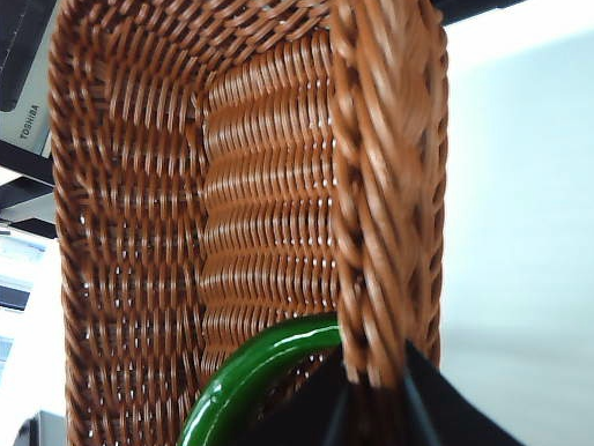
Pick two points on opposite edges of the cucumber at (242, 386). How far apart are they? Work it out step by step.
Real size ≈ 6.7 cm
Edge pixels: (176, 445), (325, 314)
Size in pixels = √((325 − 176)² + (445 − 314)²) = 198 px
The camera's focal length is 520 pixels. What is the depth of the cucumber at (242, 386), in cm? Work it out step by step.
Distance = focal length × real size / size in pixels = 520 × 6.7 / 198 = 17.6 cm
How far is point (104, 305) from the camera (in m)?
0.233
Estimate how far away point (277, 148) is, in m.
0.226
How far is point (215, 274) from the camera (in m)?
0.250
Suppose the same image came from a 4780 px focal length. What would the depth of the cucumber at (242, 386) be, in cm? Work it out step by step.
Distance = focal length × real size / size in pixels = 4780 × 6.7 / 198 = 161.7 cm
